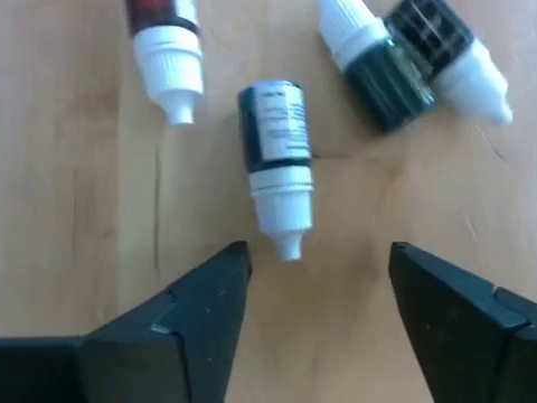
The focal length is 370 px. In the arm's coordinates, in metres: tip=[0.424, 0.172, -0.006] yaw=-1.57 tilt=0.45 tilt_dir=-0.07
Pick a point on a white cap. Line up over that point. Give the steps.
White cap: pixel (168, 52)
Where the gripper would land: (326, 261)
Gap right in the image ~ -0.042 m
Gap up in the image ~ 0.054 m
Image right, in the arm's axes = (cos(yaw), sin(yaw)) = (cos(-1.57), sin(-1.57)) = (0.001, -1.000)
Image up, in the arm's axes = (-sin(yaw), cos(yaw)) = (1.000, 0.001)
Move = gap right * image right + gap up * image up = -0.042 * (0.001, -1.000) + 0.054 * (1.000, 0.001) = (0.054, 0.042) m
Goal = tip + move = (0.424, 0.172) + (0.054, 0.042) = (0.478, 0.214) m
Length of the move = sqrt(0.054**2 + 0.042**2) = 0.068 m
Lined up already (within 0.02 m)? 0.068 >= 0.02, so no
